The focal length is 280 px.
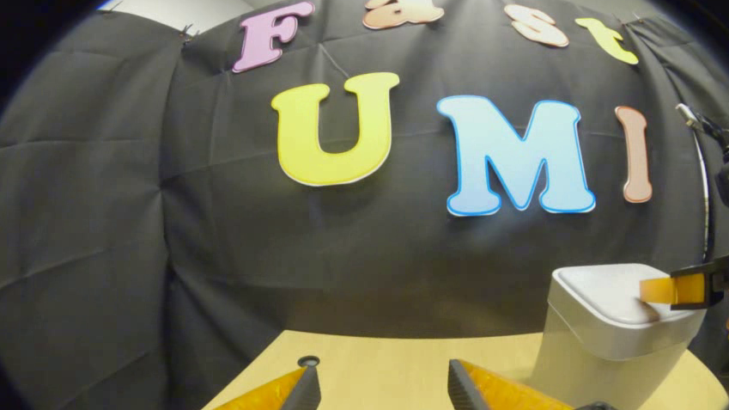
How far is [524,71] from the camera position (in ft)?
1.814

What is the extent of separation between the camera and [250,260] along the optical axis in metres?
0.738

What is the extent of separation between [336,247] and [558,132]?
2.155 feet

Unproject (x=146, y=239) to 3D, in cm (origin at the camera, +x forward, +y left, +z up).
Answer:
(70.0, 73.0, -9.1)

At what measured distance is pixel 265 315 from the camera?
2.451 ft

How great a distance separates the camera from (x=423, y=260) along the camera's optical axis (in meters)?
0.636

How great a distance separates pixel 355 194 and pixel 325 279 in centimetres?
26.4

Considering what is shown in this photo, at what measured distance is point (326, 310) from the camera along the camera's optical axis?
700 millimetres

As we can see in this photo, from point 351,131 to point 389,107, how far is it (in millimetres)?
113

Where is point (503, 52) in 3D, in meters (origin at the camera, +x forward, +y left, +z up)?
(0.560, -0.351, 0.481)

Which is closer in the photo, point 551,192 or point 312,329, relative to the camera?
point 551,192

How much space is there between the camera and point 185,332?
77.1 cm

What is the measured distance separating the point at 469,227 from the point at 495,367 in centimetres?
38.4

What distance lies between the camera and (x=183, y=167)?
30.39 inches

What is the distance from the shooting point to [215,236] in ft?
2.493

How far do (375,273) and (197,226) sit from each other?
59.9 centimetres

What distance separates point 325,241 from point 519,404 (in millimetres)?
636

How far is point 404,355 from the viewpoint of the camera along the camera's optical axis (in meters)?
0.572

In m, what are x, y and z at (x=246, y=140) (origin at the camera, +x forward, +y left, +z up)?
(0.714, 0.330, 0.217)

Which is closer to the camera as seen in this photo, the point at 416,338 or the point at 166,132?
the point at 416,338

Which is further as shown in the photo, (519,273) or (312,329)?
(312,329)
